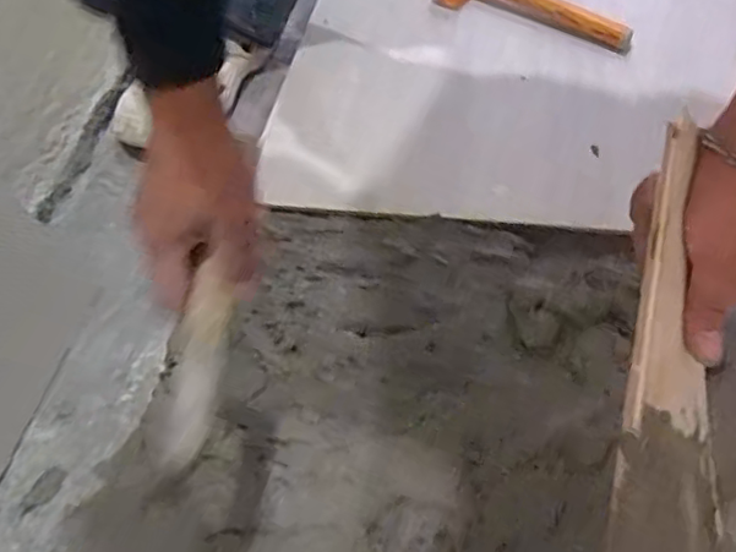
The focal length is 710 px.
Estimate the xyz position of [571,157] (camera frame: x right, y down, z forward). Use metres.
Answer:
(0.233, -0.135, 0.783)

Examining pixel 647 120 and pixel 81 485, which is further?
pixel 647 120

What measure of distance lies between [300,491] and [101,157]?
0.48 metres

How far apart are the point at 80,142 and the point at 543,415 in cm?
60.4

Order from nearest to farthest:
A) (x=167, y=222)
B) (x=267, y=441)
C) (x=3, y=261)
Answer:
1. (x=167, y=222)
2. (x=267, y=441)
3. (x=3, y=261)

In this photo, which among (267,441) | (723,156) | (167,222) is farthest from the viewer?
(267,441)

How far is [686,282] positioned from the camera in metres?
0.38

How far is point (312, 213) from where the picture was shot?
2.577ft

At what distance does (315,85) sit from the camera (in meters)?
0.88

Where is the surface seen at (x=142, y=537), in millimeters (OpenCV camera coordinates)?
(-169, 203, 663)

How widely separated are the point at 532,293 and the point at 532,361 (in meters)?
0.07

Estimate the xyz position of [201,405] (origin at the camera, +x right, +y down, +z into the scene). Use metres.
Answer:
(-0.096, 0.076, 0.489)

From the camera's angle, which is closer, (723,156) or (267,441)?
(723,156)

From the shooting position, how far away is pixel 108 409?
0.73 metres

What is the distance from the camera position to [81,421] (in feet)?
2.40

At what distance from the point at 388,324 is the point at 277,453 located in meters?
0.14

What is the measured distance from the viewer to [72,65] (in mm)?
869

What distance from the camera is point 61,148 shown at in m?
0.86

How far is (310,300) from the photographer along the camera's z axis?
2.421ft

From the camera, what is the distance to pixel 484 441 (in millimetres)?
646

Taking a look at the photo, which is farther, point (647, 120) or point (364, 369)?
point (647, 120)

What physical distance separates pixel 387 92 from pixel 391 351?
0.33 m

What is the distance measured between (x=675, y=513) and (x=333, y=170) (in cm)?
48.8
